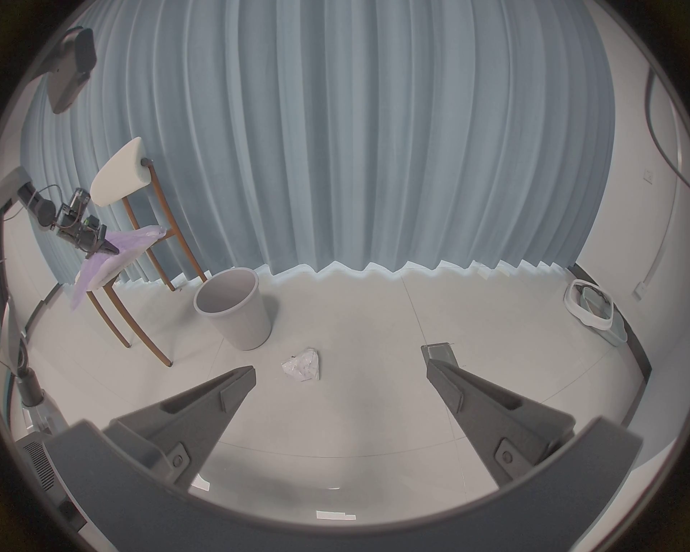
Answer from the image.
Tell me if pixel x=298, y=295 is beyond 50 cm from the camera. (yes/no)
yes
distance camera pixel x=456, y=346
approximately 59.7 cm
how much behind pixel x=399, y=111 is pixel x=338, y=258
approximately 43.8 cm
